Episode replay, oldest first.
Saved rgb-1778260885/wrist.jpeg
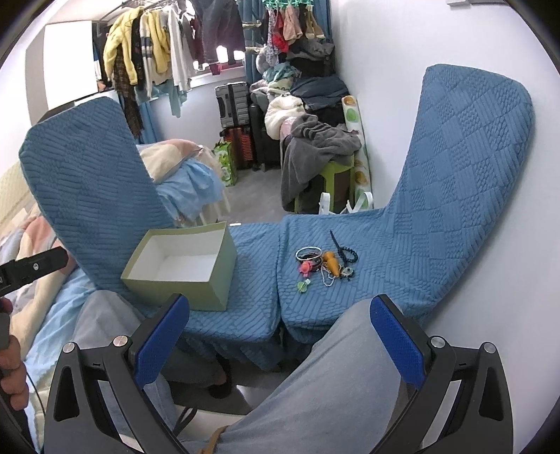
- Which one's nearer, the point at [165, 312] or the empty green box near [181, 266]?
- the point at [165, 312]
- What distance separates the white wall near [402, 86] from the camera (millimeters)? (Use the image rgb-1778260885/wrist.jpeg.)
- 558mm
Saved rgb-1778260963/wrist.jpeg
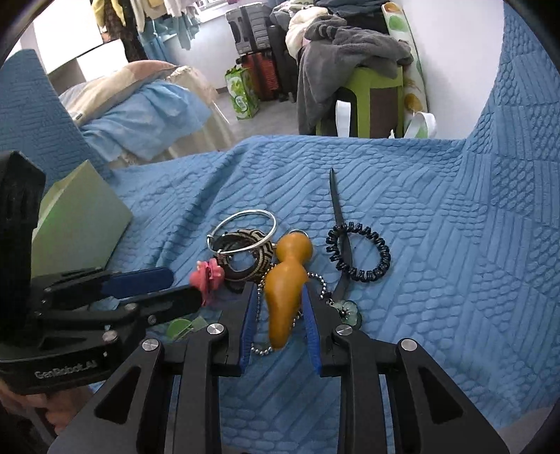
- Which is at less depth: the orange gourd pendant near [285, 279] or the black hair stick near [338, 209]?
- the orange gourd pendant
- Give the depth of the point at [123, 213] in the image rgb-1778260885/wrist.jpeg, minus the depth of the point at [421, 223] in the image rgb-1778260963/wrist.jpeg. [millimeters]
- 270mm
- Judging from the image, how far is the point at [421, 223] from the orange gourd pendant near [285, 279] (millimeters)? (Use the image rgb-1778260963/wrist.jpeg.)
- 141mm
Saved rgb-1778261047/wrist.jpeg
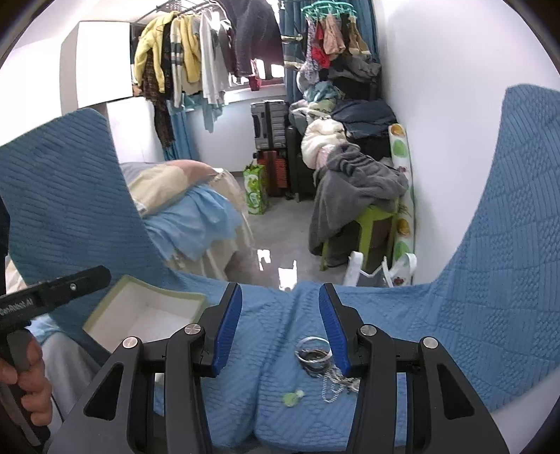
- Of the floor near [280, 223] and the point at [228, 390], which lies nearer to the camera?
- the point at [228, 390]
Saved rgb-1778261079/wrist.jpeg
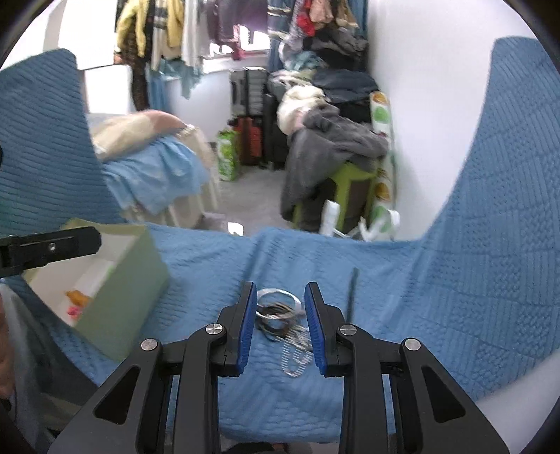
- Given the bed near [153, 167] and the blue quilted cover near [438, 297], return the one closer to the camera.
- the blue quilted cover
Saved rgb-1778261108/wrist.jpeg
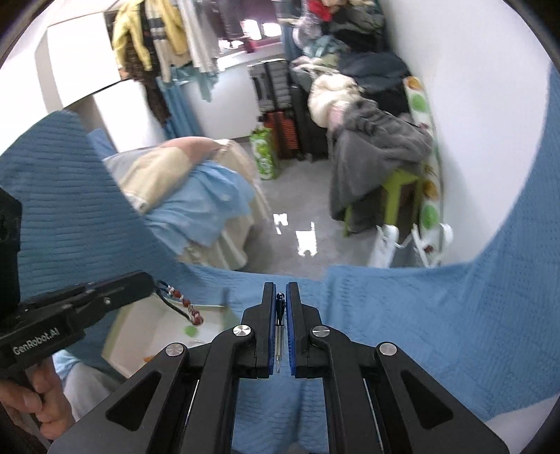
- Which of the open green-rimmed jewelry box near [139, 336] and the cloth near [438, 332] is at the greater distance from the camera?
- the open green-rimmed jewelry box
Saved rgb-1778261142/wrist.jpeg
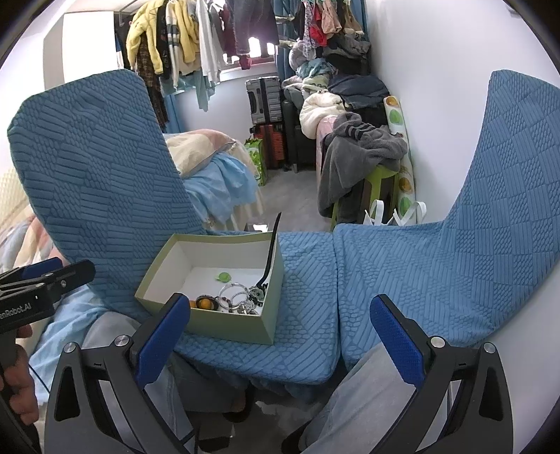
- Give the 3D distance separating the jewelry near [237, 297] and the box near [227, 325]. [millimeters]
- 122mm
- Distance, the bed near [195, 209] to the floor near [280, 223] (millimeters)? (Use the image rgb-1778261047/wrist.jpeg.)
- 861mm
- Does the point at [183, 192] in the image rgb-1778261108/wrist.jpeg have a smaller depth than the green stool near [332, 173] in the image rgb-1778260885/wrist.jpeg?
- yes
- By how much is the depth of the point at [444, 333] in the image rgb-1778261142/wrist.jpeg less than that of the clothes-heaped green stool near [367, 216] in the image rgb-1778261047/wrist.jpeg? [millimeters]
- 447mm
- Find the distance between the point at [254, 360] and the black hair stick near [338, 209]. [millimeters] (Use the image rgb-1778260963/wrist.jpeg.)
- 145mm
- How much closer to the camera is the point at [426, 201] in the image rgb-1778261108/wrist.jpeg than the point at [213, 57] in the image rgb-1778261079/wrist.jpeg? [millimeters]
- 868mm
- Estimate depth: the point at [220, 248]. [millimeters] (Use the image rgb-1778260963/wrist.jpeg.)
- 172mm
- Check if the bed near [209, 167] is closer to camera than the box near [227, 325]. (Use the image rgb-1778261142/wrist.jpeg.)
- no
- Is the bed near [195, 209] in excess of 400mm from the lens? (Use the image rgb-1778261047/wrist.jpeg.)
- yes
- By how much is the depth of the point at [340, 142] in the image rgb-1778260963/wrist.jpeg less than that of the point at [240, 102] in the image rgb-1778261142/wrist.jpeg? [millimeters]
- 1738mm
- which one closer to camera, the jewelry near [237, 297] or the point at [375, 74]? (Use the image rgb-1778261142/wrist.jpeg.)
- the jewelry near [237, 297]
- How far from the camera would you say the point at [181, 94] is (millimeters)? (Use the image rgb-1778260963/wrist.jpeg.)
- 545mm
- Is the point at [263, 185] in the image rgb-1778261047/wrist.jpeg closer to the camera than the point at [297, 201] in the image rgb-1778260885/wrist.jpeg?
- no
